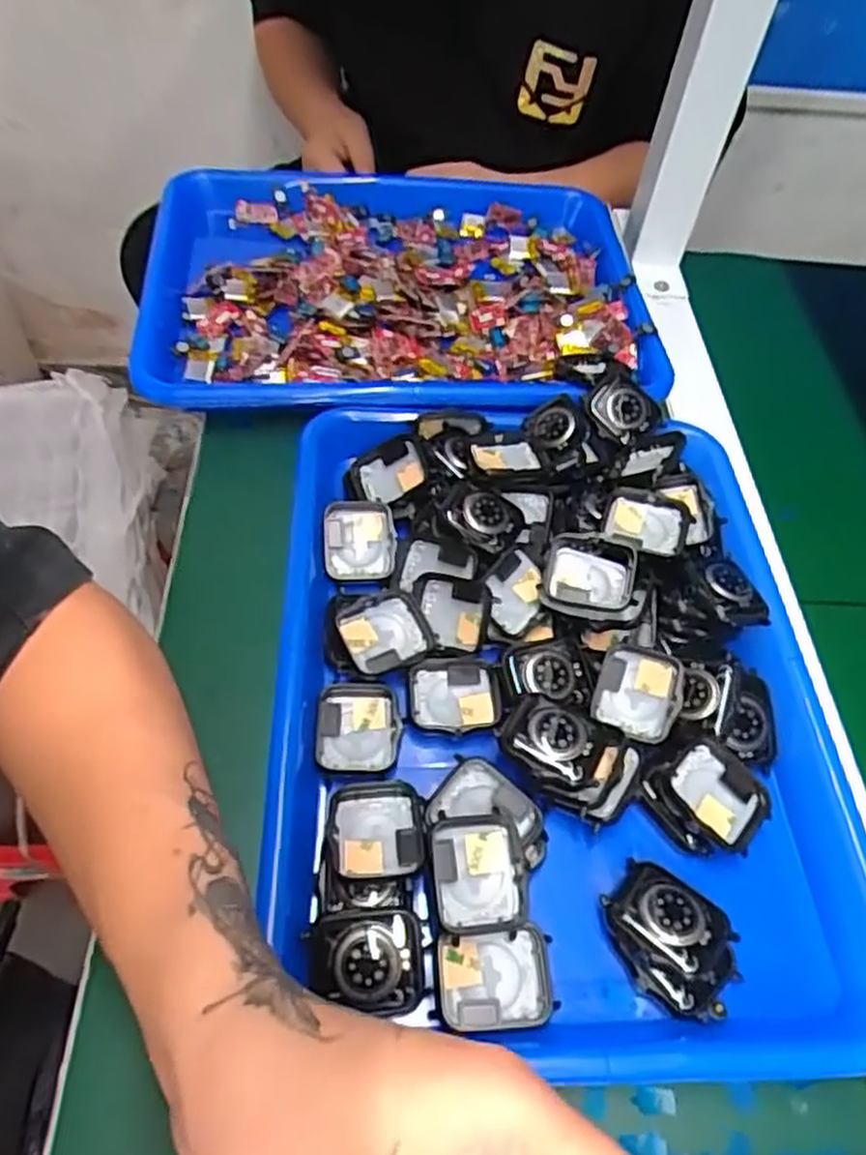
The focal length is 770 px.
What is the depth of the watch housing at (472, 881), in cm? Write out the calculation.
Endpoints: (477, 816), (477, 932)
Real span ≈ 4.6 cm
Span in pixels = 932 - 816 = 116 px
Distance = focal length × real span / span in pixels = 770 × 4.6 / 116 = 30.5 cm
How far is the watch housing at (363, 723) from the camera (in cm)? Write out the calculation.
Endpoints: (357, 683), (357, 774)
Real span ≈ 4.1 cm
Span in pixels = 774 - 683 = 91 px
Distance = focal length × real span / span in pixels = 770 × 4.1 / 91 = 34.7 cm
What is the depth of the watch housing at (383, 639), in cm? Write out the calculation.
Endpoints: (346, 651), (420, 614)
Real span ≈ 4.0 cm
Span in pixels = √((420 - 346)² + (651 - 614)²) = 83 px
Distance = focal length × real span / span in pixels = 770 × 4.0 / 83 = 37.1 cm
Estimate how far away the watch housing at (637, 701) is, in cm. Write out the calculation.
Endpoints: (653, 650), (625, 736)
Real span ≈ 4.2 cm
Span in pixels = √((653 - 625)² + (736 - 650)²) = 90 px
Distance = focal length × real span / span in pixels = 770 × 4.2 / 90 = 35.9 cm
